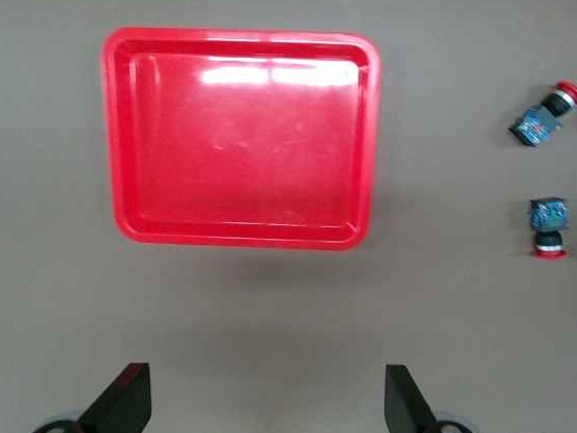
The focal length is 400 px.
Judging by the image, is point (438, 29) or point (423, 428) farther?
point (438, 29)

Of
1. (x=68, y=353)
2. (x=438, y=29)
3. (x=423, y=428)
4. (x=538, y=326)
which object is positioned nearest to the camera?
(x=423, y=428)

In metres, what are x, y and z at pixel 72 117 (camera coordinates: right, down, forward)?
(-0.282, -0.129, 0.523)

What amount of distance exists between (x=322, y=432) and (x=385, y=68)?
542mm

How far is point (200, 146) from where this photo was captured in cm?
52.5

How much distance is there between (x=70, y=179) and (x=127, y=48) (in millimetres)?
191

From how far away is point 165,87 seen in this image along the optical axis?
0.509 metres

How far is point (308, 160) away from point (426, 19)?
22.3 centimetres

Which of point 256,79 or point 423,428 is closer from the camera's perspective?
point 423,428

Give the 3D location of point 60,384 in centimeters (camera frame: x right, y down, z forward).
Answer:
(-35.5, 26.0, 61.5)

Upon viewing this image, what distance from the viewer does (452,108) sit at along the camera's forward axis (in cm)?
50.3

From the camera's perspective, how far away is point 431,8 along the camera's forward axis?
47.8 centimetres

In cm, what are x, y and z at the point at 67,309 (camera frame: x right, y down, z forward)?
(-32.6, 13.6, 58.5)

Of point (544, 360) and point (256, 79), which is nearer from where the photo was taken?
point (256, 79)

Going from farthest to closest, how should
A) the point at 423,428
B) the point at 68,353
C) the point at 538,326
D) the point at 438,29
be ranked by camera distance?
the point at 68,353 > the point at 538,326 > the point at 438,29 > the point at 423,428

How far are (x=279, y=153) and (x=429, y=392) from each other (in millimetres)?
421

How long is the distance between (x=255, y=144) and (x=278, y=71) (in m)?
0.095

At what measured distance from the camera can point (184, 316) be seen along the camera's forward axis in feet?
1.905

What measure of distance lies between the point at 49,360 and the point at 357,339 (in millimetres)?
468

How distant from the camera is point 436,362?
58.2 centimetres

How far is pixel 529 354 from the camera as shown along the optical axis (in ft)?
1.885

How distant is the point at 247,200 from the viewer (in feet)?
1.767

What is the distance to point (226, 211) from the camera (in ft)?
1.782
